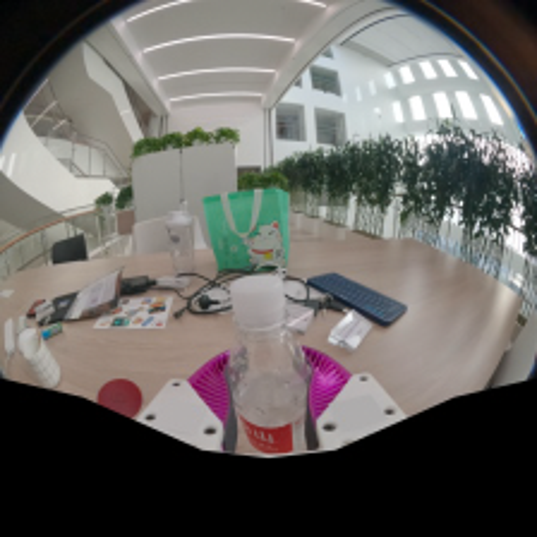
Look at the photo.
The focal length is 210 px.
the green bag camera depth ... 60.5 cm.
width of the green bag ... 23.5 cm.
